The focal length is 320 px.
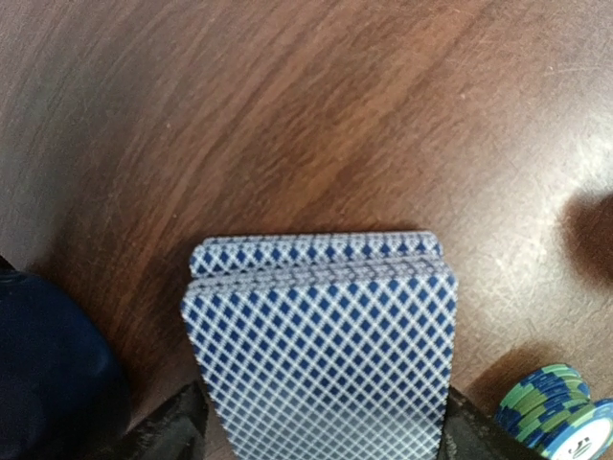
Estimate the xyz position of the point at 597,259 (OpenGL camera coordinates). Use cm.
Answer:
(9.3, -0.6, -7.8)

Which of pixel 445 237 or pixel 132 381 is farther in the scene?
pixel 132 381

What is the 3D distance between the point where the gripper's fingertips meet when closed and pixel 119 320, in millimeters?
73

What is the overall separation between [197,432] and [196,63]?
104mm

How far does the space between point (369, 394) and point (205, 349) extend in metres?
0.041

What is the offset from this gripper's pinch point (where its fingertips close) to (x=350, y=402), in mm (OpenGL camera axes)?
(8, 13, 20)

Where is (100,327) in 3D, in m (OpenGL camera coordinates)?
(-0.078, -0.032, -0.096)

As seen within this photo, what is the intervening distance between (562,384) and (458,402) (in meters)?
0.044

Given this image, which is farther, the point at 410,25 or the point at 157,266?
the point at 157,266

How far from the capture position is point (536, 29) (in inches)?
2.48

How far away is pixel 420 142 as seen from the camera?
0.245 feet

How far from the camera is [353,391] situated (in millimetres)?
72

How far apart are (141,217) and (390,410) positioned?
0.285 ft

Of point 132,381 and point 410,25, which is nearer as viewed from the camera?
point 410,25

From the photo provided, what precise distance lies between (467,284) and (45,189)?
140 mm

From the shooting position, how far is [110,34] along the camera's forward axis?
7.1cm

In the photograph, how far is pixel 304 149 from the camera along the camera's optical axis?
7.7 cm

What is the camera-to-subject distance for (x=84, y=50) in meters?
0.072

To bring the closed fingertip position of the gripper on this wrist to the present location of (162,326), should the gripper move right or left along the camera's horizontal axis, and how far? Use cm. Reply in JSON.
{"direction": "left", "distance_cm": 5.0}

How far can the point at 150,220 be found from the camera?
0.277 feet

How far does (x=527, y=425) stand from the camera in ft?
0.247

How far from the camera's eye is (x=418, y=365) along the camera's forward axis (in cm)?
7.0

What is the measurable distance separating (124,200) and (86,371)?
0.178 feet

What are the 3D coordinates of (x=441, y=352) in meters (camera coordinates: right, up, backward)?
(0.030, -0.026, -0.069)
